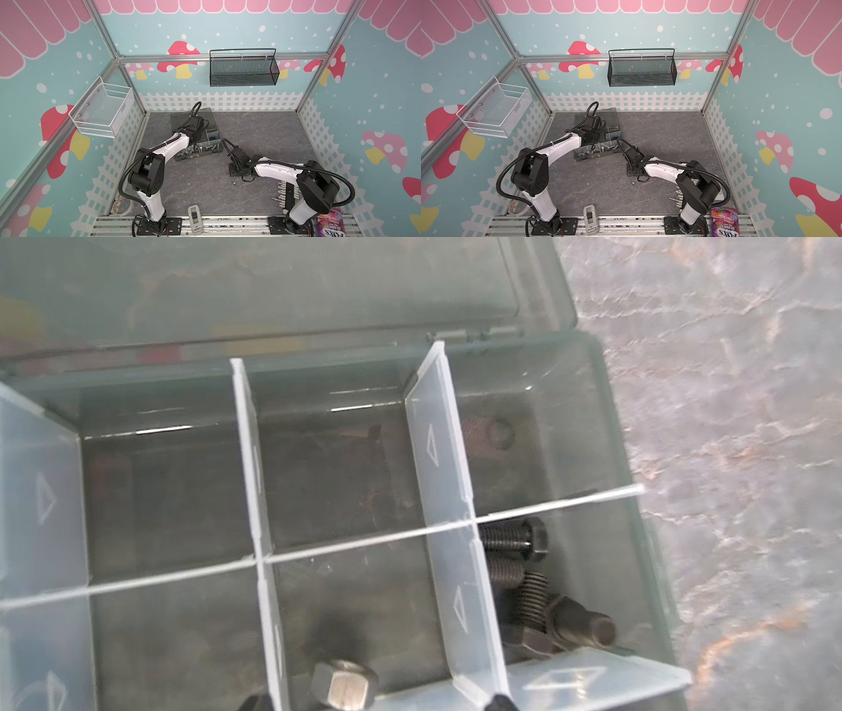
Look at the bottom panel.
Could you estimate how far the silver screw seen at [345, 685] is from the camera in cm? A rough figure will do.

16 centimetres

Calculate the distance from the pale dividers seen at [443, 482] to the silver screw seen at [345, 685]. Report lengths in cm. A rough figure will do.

8 centimetres

